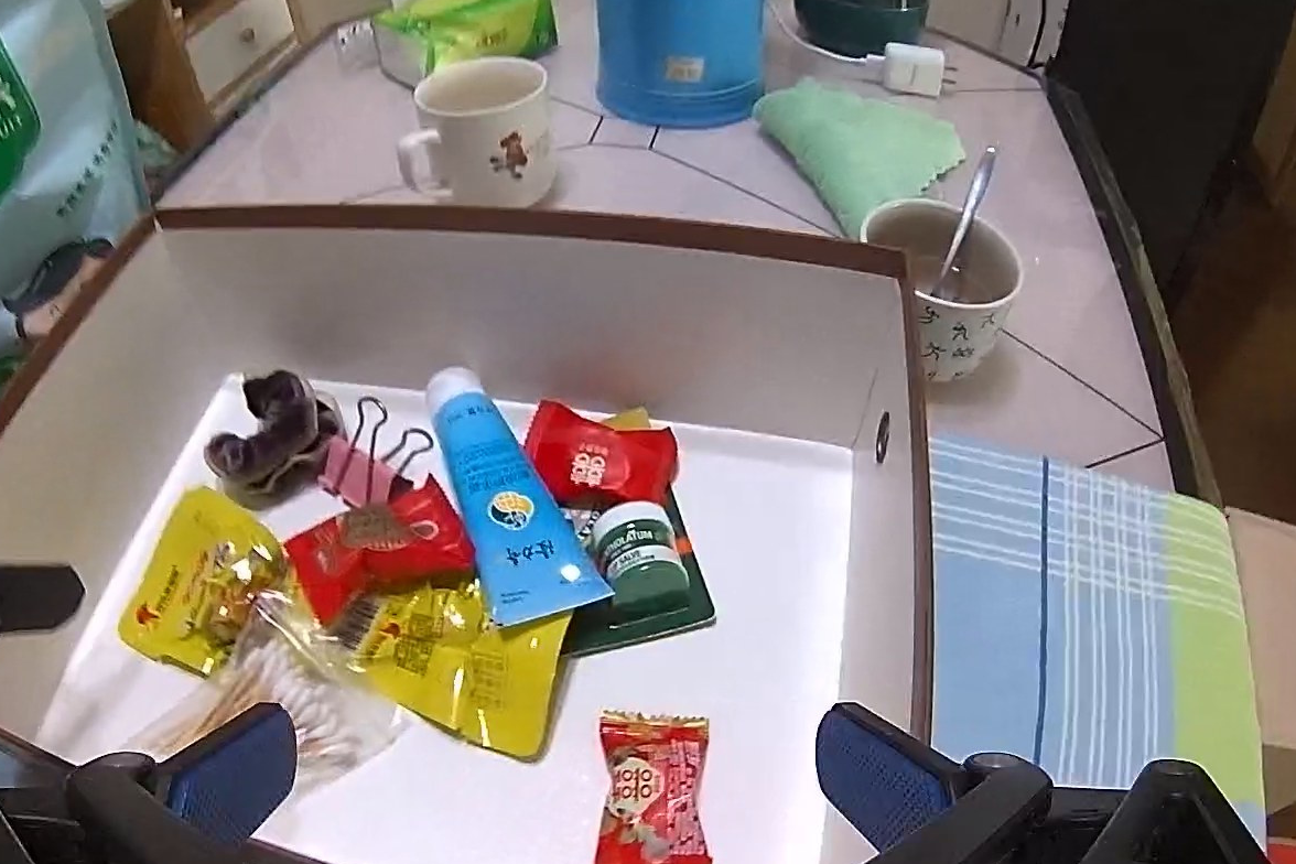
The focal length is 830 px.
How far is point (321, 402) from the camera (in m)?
0.40
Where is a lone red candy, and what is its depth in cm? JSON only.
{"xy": [654, 798], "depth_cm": 26.9}
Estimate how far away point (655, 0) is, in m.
0.48
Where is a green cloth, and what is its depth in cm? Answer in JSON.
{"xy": [861, 148], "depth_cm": 48.2}
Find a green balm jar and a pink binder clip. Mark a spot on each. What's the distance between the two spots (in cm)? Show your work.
Green balm jar: pixel (640, 550), depth ≈ 31.1 cm
Pink binder clip: pixel (365, 467), depth ≈ 36.5 cm
Difference across the image ≈ 12.3 cm
Depth difference = 36.5 − 31.1 = 5.4 cm
Total distance = √(difference across the image² + depth difference²) = √(12.3² + 5.4²) = 13.4 cm
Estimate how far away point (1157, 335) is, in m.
0.41
